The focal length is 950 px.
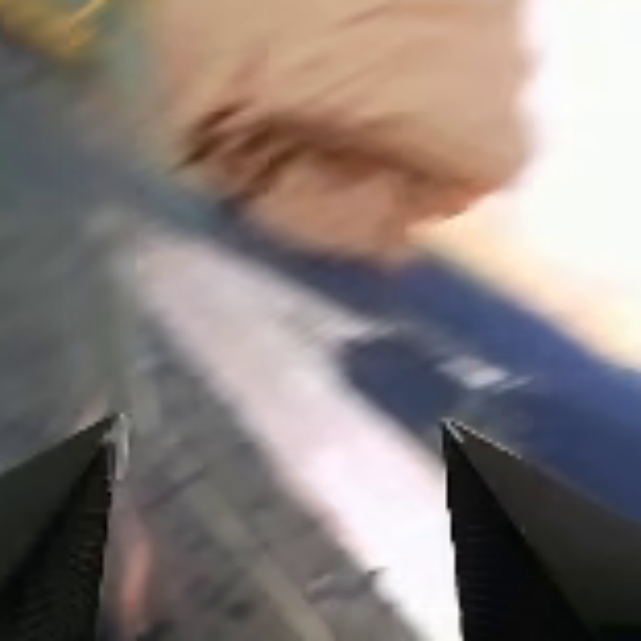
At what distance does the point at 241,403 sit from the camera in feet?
1.95

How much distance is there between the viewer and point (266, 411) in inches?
23.12

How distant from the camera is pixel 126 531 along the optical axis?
0.55 m

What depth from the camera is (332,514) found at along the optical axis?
1.759ft

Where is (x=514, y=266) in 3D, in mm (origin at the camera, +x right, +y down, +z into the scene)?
(119, -33, 591)

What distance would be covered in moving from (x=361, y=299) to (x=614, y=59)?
0.21m

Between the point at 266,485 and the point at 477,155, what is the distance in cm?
23.0

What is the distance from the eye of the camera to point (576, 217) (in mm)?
559

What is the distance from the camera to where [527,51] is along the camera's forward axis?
0.57 metres

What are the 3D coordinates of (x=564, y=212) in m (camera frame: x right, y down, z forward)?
(0.141, -0.062, 0.562)

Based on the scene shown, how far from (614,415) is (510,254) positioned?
11.8cm

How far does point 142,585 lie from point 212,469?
0.08 metres

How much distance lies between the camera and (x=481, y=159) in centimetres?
56.5

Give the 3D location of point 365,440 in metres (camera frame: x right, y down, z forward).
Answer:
(0.027, 0.071, 0.561)

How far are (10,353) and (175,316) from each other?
0.12m

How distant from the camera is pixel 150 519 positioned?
1.827 ft

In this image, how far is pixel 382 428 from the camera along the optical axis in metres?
0.56

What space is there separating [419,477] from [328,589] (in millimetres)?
82
